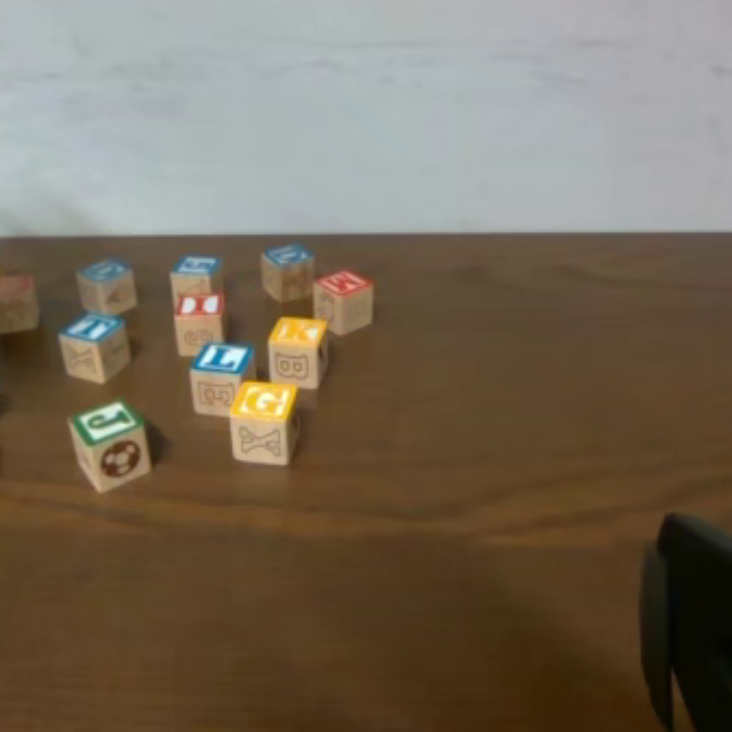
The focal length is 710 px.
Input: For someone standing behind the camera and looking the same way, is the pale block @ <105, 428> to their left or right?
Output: Left
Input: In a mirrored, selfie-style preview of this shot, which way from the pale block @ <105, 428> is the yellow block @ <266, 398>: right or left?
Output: Left
